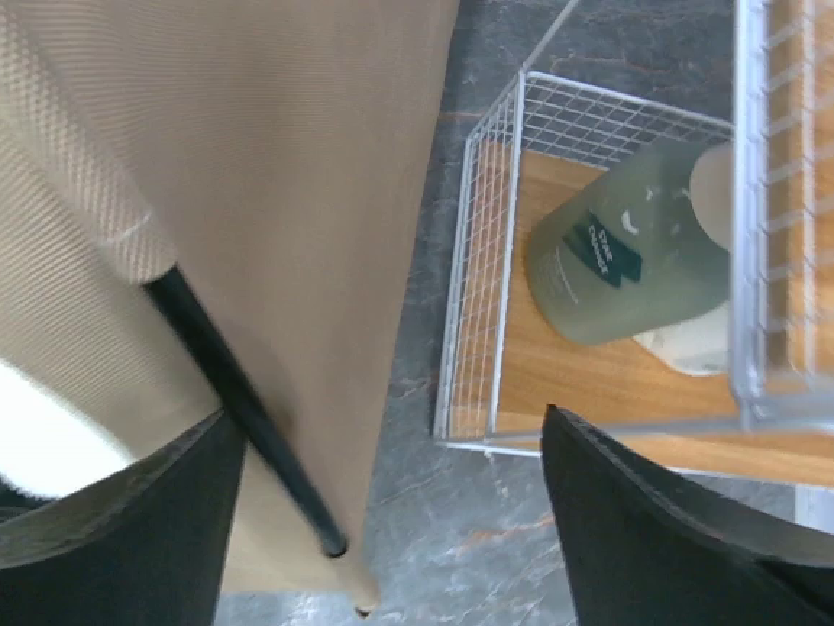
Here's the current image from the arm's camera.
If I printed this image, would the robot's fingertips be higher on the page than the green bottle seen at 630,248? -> no
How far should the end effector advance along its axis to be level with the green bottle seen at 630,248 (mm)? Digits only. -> 138
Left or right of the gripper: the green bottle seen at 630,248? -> right
